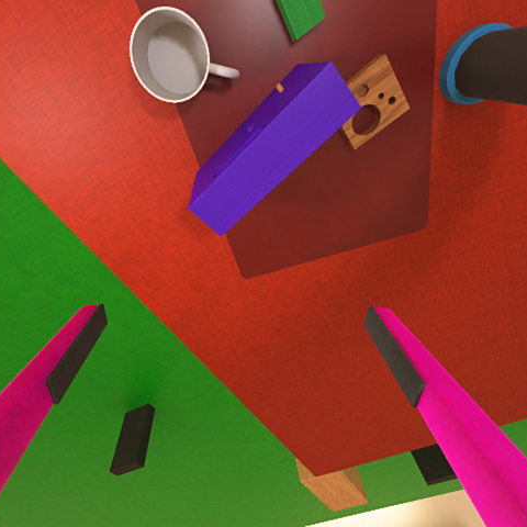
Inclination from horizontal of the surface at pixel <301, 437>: 0 deg
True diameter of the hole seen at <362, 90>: 1.6 centimeters
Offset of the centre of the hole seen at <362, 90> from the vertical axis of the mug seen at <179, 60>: 24.9 centimeters
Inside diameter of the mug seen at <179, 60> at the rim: 8.1 centimeters
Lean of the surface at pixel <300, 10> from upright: 61 deg
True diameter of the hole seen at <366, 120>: 4.1 centimeters
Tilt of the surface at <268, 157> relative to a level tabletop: 0 deg
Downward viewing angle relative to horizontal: 56 deg
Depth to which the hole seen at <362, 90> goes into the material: 0.8 centimeters
